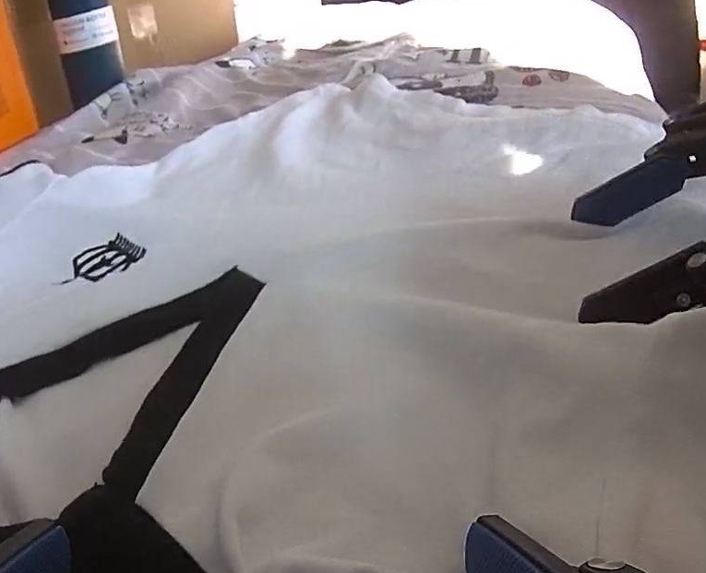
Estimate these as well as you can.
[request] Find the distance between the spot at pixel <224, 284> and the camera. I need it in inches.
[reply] about 10.7 inches
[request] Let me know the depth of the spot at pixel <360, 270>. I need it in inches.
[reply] about 10.7 inches
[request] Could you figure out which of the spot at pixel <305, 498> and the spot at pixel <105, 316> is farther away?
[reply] the spot at pixel <105, 316>
